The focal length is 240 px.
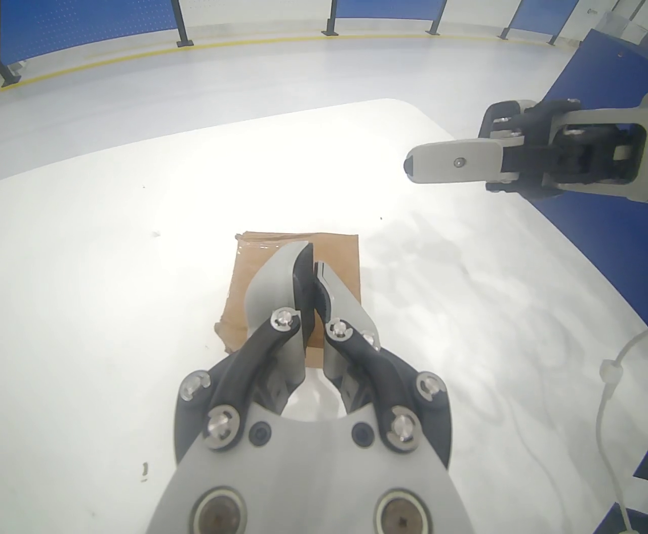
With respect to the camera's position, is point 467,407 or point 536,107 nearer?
point 536,107

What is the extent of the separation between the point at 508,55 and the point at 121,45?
4308 millimetres

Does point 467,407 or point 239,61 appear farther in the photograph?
point 239,61

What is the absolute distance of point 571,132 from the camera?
99 millimetres

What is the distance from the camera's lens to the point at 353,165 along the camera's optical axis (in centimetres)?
34.7

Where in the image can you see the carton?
(340,252)

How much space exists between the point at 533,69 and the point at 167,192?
436.8 cm

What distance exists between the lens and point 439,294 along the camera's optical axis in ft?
0.820

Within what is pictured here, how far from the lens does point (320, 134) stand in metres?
0.379

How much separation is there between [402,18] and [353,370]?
3984mm

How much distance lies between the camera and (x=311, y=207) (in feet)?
0.974

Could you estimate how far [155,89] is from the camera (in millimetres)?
1692

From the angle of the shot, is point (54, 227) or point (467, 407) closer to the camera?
point (467, 407)

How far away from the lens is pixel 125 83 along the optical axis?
1718 mm

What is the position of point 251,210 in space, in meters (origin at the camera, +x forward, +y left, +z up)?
(0.286, 0.075, 0.067)

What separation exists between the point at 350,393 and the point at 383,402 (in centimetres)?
2.1

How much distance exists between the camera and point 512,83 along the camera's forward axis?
2304 mm

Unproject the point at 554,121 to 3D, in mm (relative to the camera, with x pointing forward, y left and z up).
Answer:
(107, -116, 71)
